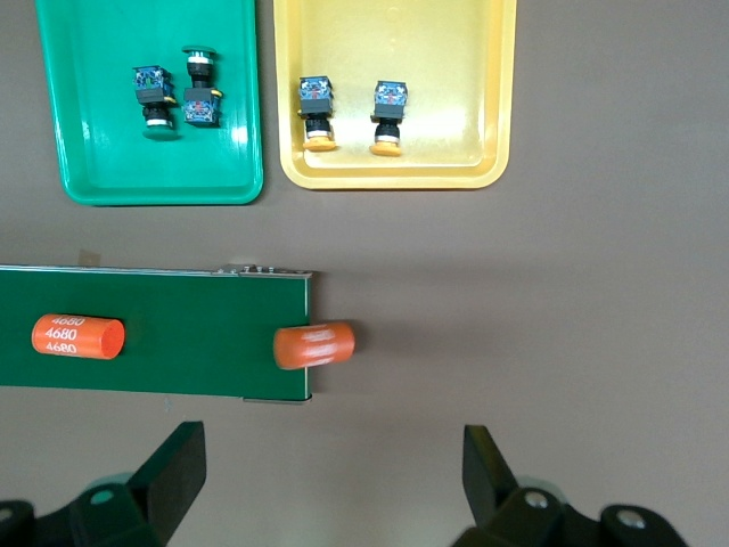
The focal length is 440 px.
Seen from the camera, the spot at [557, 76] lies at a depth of 51.0 centimeters.
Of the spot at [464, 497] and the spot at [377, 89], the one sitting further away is the spot at [464, 497].
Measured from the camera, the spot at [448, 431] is 60.4 centimeters away.
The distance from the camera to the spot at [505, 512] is 10.1 centimeters.
